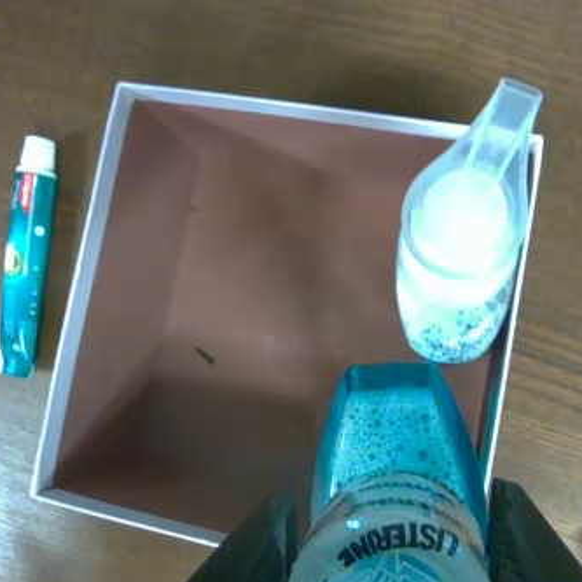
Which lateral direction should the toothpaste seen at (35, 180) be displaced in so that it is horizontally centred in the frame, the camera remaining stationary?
Right.
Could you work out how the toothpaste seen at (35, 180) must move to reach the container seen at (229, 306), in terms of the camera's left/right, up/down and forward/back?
Right 4.7 in; down 3.0 in; back 0.1 in.
